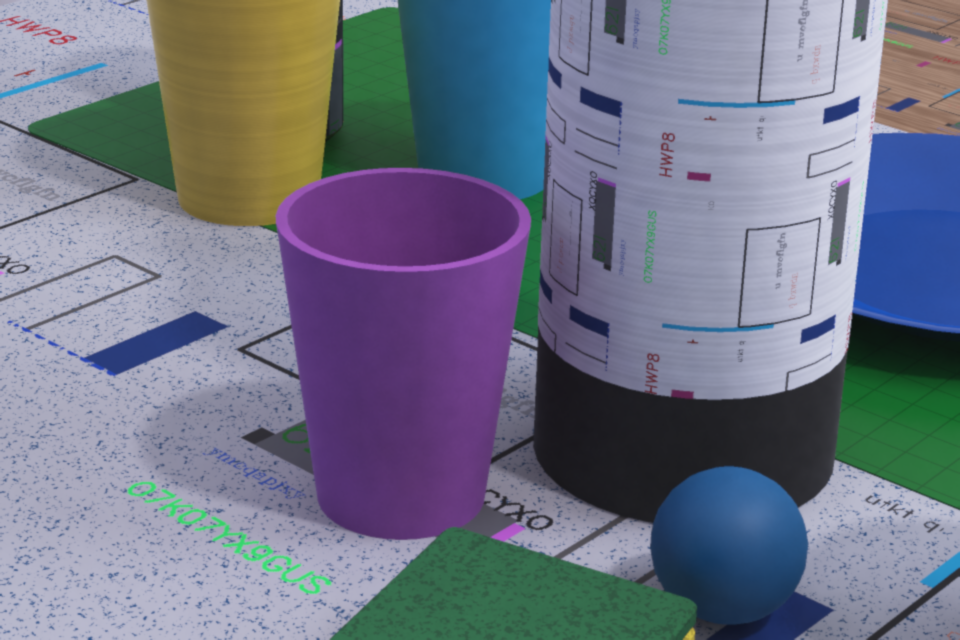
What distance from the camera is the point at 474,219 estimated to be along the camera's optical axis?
586 millimetres

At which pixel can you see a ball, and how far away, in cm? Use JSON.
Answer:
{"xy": [729, 544], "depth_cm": 52.4}

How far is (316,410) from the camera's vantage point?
569mm

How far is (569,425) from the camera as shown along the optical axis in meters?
0.593

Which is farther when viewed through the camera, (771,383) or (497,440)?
(497,440)

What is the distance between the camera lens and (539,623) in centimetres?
50.3

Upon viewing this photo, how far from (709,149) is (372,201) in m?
0.102

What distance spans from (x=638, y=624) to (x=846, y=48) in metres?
0.154

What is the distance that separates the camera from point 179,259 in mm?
735

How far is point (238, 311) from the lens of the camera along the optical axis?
2.297 ft

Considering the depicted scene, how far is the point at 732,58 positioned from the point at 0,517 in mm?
233

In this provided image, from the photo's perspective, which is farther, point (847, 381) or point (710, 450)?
point (847, 381)

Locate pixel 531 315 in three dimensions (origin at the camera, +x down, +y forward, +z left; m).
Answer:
(-0.001, 0.701, -0.017)

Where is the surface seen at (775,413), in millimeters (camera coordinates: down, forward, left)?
(25, 576, -80)

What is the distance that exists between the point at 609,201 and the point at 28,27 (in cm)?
46.6

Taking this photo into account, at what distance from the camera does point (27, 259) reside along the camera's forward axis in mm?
732

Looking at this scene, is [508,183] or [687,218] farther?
[508,183]

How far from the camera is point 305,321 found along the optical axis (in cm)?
55.5
